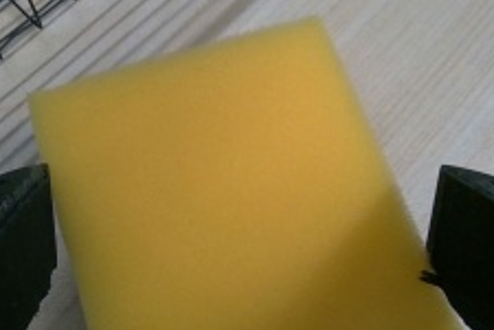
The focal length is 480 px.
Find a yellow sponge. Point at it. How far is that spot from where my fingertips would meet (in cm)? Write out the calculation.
Where the fingertips would meet: pixel (240, 190), depth ≈ 11.4 cm
Yellow sponge: pixel (266, 317), depth ≈ 8.2 cm
Forward = object depth − fingertip depth = 8.2 − 11.4 = -3.2 cm
Right of the fingertips ≈ 0.2 cm
Down from the fingertips ≈ 2.0 cm
Total distance = √(forward² + right² + down²) = √((-3.2)² + 0.2² + 2.0²) = 3.8 cm
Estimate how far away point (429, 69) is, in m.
0.14
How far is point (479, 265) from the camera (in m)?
0.08
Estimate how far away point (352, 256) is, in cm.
8.5
